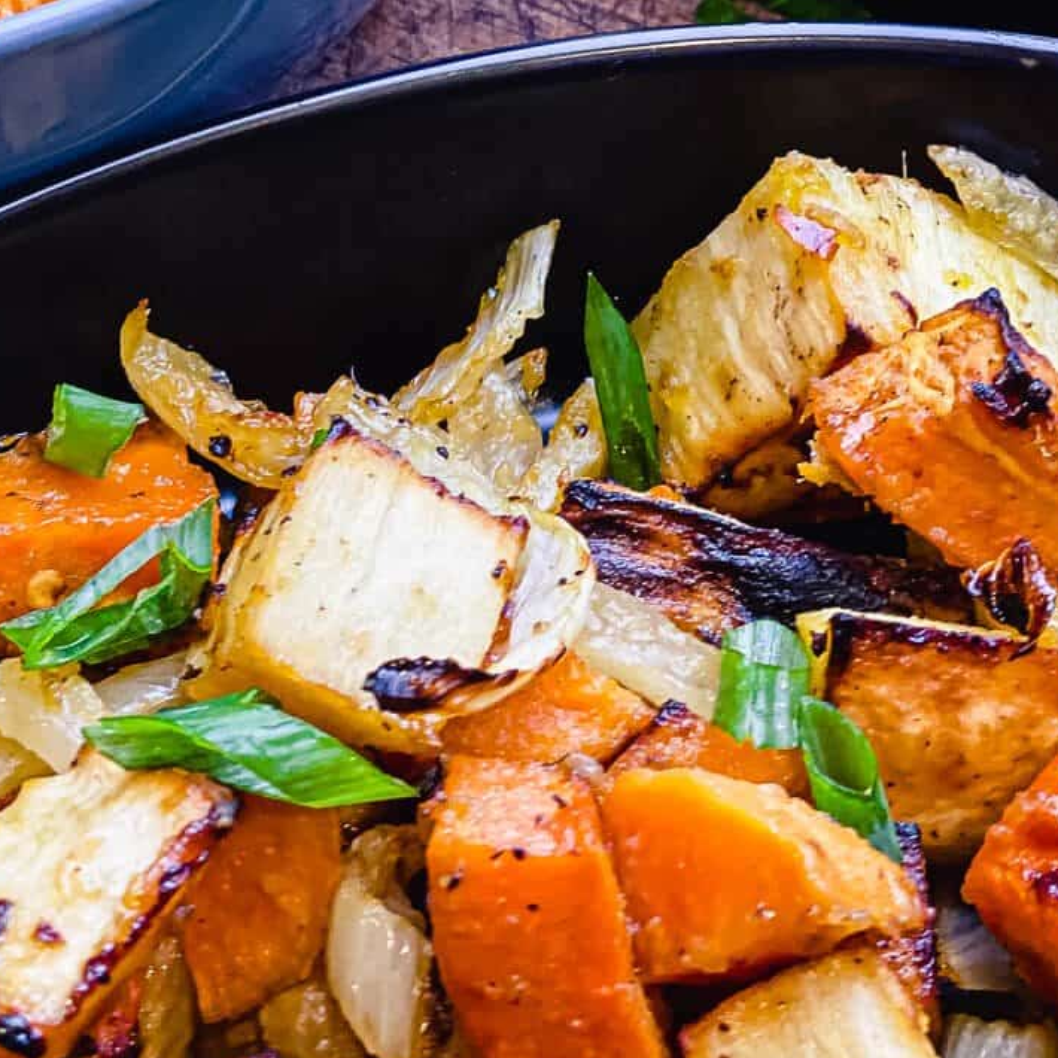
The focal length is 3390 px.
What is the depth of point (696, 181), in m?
0.377
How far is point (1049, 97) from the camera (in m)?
0.366
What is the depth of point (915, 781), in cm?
32.6
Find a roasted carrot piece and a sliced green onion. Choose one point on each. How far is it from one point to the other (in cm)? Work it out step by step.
Roasted carrot piece: pixel (552, 967), depth ≈ 30.0 cm
Sliced green onion: pixel (248, 750), depth ≈ 31.0 cm
Offset across the image ≈ 3.2 cm
Depth offset = 31.0 − 30.0 = 1.0 cm
Total distance = √(offset across the image² + depth offset²) = √(3.2² + 1.0²) = 3.4 cm
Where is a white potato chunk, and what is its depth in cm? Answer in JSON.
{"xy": [49, 905], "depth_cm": 30.3}
